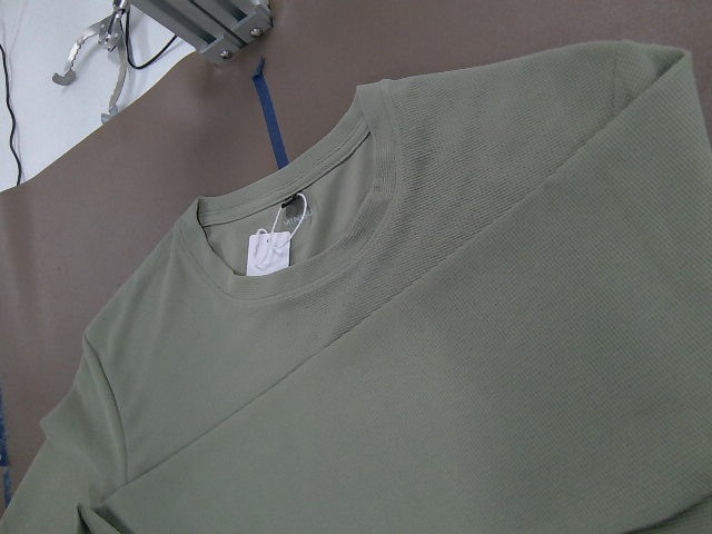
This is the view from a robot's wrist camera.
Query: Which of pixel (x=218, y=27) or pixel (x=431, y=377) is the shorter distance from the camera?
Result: Pixel (x=431, y=377)
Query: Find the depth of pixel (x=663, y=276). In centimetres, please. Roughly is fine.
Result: About 27 cm
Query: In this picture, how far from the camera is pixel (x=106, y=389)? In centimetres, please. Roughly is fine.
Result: About 45 cm
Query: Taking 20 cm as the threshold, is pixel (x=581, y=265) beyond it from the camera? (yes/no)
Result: Yes
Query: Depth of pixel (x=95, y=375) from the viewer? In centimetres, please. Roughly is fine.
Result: About 46 cm
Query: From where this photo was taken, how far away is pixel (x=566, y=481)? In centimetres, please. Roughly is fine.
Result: About 28 cm
